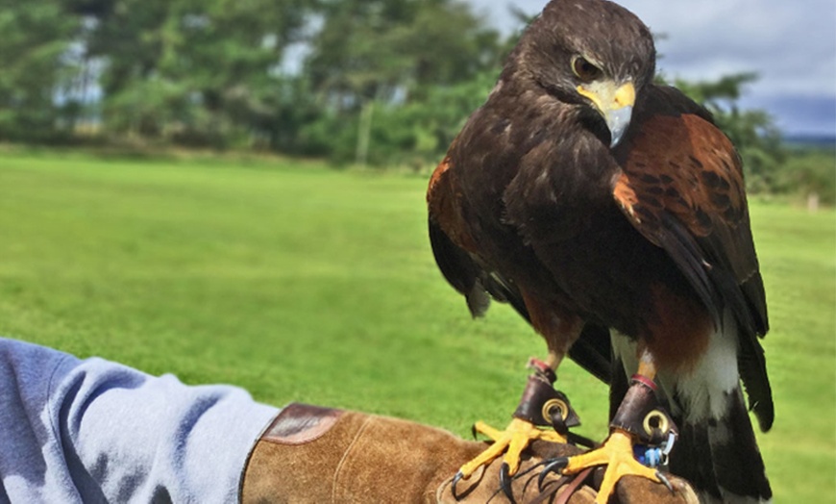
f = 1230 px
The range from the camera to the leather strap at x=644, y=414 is 1.056 m.
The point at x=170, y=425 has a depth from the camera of 1.145 m.
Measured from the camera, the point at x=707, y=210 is 1.054 m away.
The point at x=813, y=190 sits 1.409 m from the camera.
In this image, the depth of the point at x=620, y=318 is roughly 1.108 m.
